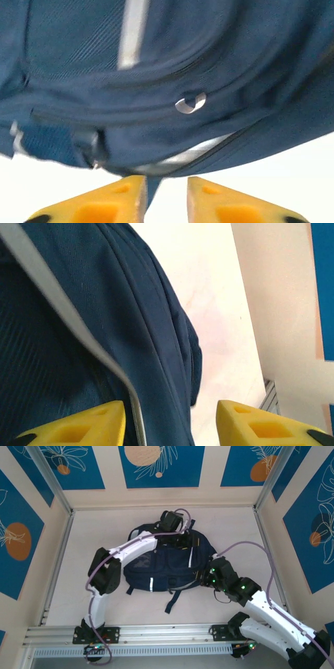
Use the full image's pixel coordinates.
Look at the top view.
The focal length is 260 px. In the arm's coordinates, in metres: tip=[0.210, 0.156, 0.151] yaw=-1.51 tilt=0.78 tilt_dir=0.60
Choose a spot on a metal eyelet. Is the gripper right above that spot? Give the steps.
Metal eyelet: pixel (190, 103)
Where the gripper would land: (237, 165)
Offset right in the picture ≈ -0.008 m
Offset up in the picture ≈ 0.038 m
Picture right, in the arm's axes = (cos(yaw), sin(yaw)) = (cos(-1.51), sin(-1.51)) = (0.061, -0.998)
Picture up, in the arm's axes = (-sin(yaw), cos(yaw)) = (0.998, 0.061)
Move = offset right × picture right + offset up × picture up = -0.008 × (0.061, -0.998) + 0.038 × (0.998, 0.061) = (0.037, 0.010) m
Target = tip + move = (0.210, 0.156) + (0.037, 0.010) = (0.247, 0.166) m
Length of the move = √(0.037² + 0.010²) = 0.038 m
Lined up (within 0.02 m)? 0.038 ≥ 0.02, so no
